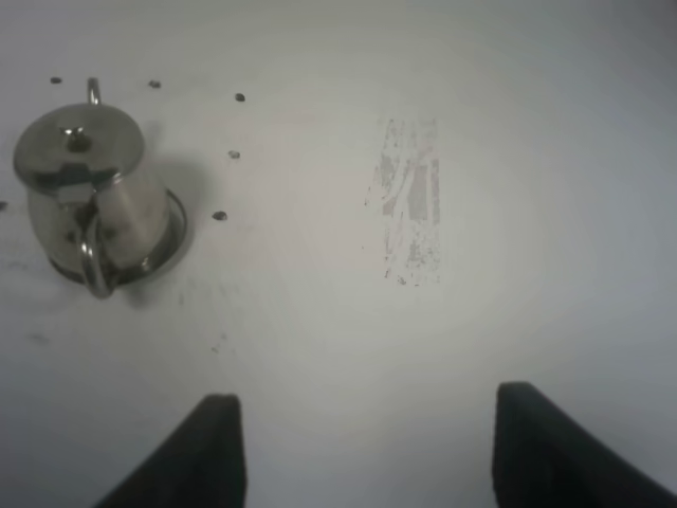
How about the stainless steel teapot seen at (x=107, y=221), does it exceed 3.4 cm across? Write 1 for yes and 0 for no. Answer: 1
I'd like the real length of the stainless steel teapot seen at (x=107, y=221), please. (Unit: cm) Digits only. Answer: 11.3
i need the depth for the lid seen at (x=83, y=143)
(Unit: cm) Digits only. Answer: 37.0
